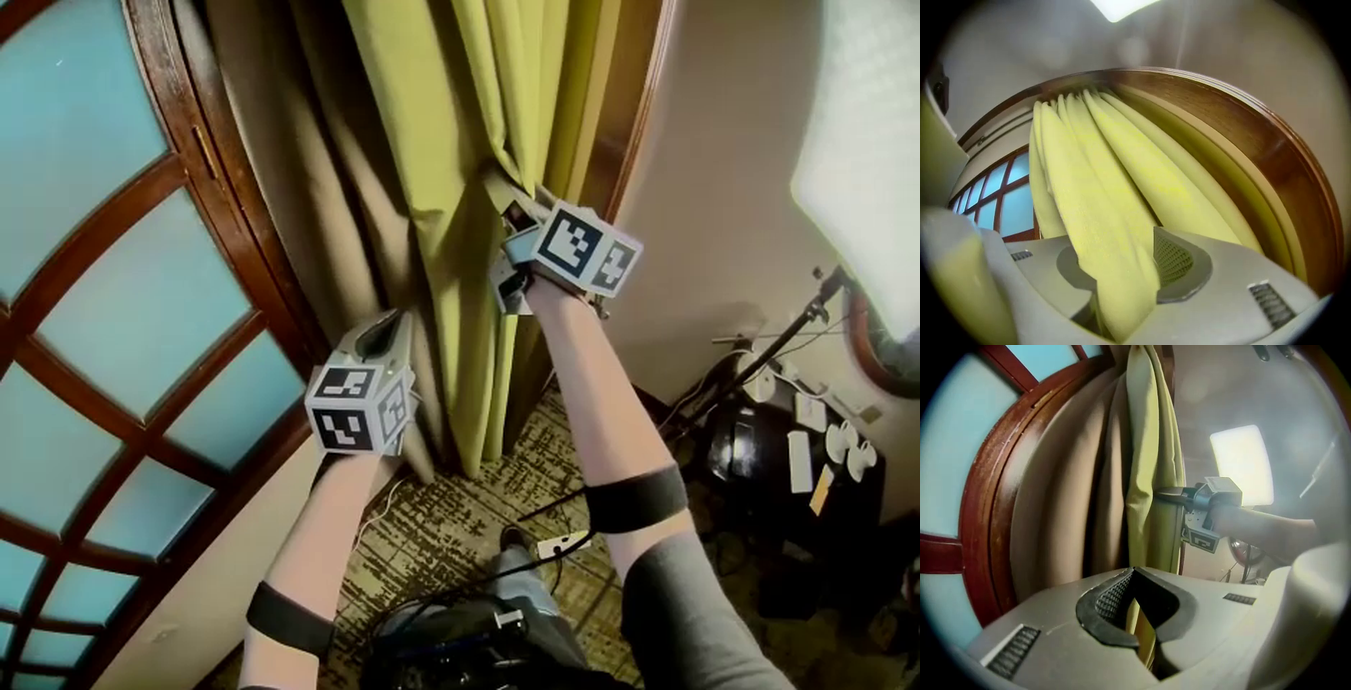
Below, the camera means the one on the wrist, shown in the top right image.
How far does the spot at pixel (1117, 160) lie from the point of view of this shot? Reply in plain English. Close to 7.9 inches.
